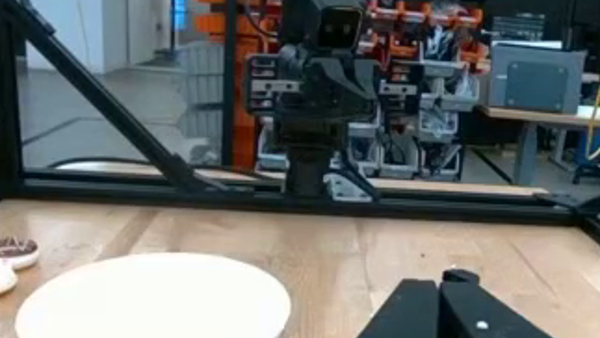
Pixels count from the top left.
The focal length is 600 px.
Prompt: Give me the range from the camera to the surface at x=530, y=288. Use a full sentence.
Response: Relative to the camera, the surface at x=530, y=288 sits at a depth of 21.9 in.

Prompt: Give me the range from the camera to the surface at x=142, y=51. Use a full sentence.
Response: Relative to the camera, the surface at x=142, y=51 sits at a depth of 186.7 in.

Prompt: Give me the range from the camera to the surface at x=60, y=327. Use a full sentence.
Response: Relative to the camera, the surface at x=60, y=327 sits at a depth of 17.4 in.

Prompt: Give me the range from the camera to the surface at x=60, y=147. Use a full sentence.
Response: Relative to the camera, the surface at x=60, y=147 sits at a depth of 136.5 in.

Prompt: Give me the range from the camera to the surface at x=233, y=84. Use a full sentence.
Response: Relative to the camera, the surface at x=233, y=84 sits at a depth of 94.1 in.

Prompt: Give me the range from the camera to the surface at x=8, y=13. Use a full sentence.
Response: Relative to the camera, the surface at x=8, y=13 sits at a depth of 27.4 in.

